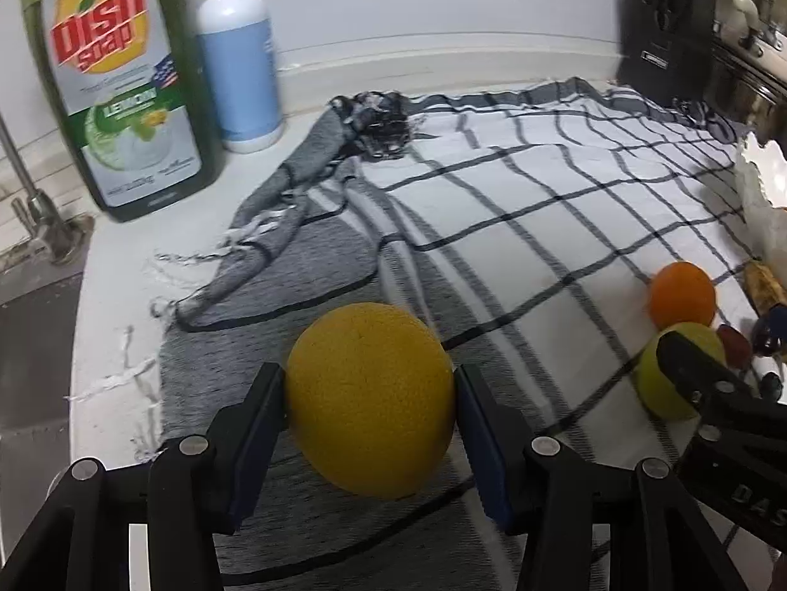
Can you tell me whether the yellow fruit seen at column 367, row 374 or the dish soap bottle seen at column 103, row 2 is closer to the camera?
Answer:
yellow fruit
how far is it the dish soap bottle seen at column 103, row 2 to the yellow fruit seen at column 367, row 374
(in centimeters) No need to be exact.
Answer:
24
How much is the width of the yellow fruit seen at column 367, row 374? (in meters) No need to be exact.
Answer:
0.05
